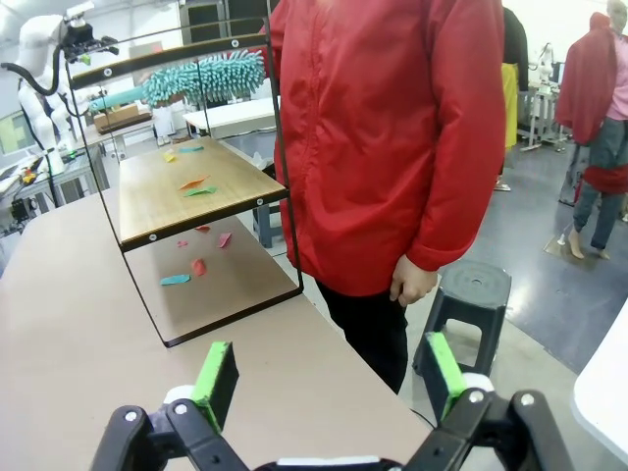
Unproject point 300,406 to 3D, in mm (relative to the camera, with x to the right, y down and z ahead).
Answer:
(-15, 169, 344)

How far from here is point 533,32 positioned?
147.38 inches

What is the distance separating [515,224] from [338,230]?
2.140 meters

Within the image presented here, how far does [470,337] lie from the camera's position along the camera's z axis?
54.91 inches

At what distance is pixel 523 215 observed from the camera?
7.613 feet

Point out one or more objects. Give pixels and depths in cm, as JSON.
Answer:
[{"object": "shelf", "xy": [185, 191], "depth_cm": 44.2}, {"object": "black stool", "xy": [474, 292], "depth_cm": 113.2}]

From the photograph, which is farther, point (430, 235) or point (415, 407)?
point (415, 407)

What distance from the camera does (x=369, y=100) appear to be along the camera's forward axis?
1.564 feet

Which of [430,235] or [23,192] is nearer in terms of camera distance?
[430,235]

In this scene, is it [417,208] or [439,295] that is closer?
[417,208]

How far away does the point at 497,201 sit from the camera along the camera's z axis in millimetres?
2563

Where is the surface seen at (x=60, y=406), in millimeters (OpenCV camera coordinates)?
(-325, 206, 332)

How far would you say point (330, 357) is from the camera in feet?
1.309

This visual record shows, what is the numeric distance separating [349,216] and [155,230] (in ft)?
1.059

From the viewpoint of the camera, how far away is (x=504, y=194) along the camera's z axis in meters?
2.650

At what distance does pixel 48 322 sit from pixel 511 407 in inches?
25.50

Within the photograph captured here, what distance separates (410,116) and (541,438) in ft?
1.590

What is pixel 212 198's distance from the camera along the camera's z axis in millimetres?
413
